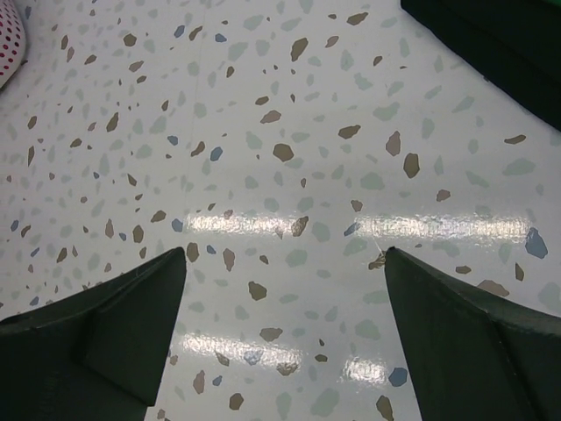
**Question:** Along the viewing direction, how far away is the spot at [384, 391]?
**Answer:** 260 millimetres

**Question:** Could you figure out which of the spot at [288, 116] and the spot at [181, 82] is farther away?
**Answer:** the spot at [181, 82]

**Question:** The spot at [57, 272] is how far from the camera?
**Answer:** 390 millimetres

**Question:** what is distance of the spot at [500, 97] to the camera
**Answer:** 261 millimetres

